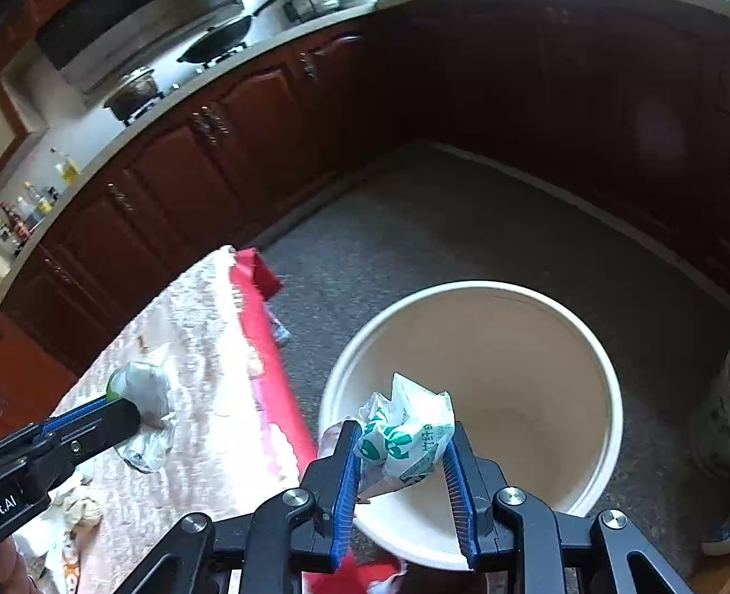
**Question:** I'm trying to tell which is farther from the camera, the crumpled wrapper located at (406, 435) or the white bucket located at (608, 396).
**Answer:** white bucket

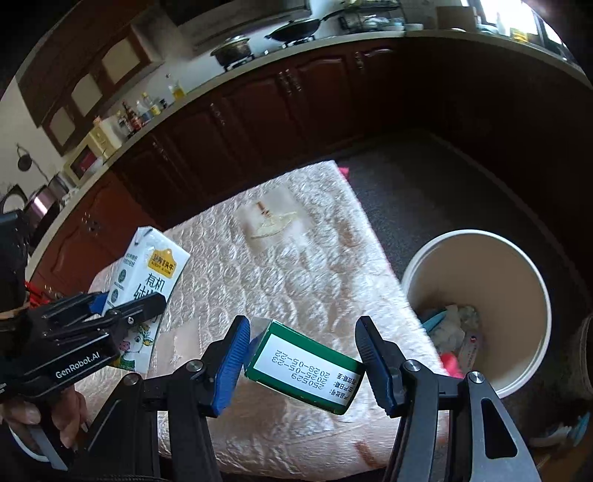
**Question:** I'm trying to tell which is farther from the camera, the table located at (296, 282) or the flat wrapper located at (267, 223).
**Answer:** flat wrapper

